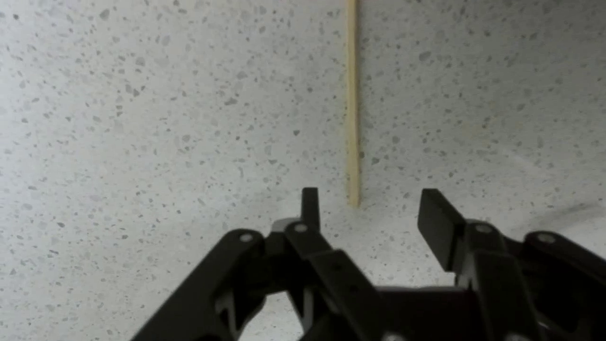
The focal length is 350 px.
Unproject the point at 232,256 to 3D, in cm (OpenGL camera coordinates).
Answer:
(-2.2, -2.6, -10.6)

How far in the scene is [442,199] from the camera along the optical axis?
15.1cm

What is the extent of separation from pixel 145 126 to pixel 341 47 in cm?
10.3

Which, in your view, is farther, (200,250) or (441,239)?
(200,250)

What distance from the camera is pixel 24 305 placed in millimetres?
209

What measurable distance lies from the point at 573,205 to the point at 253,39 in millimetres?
199

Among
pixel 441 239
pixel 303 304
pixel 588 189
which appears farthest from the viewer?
pixel 588 189

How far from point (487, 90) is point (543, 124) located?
0.124 feet

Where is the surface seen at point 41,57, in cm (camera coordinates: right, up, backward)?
(-12.0, 5.2, -15.8)

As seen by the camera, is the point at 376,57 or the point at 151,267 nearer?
the point at 376,57

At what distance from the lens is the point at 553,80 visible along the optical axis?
172mm

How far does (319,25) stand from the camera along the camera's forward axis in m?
0.158

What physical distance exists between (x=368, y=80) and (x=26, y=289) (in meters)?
0.228

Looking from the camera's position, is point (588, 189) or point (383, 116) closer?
point (383, 116)

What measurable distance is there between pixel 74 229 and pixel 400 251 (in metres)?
0.185

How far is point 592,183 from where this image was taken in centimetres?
19.6

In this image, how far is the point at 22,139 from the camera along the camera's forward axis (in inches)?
6.76

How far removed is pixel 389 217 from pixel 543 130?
9.2 cm

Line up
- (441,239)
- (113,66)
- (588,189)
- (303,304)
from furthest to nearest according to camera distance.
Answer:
(588,189)
(113,66)
(441,239)
(303,304)

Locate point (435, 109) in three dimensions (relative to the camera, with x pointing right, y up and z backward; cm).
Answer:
(6.5, 3.2, -17.5)

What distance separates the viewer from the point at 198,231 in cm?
19.5

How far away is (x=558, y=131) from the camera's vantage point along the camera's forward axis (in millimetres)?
183

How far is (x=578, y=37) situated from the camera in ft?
0.543
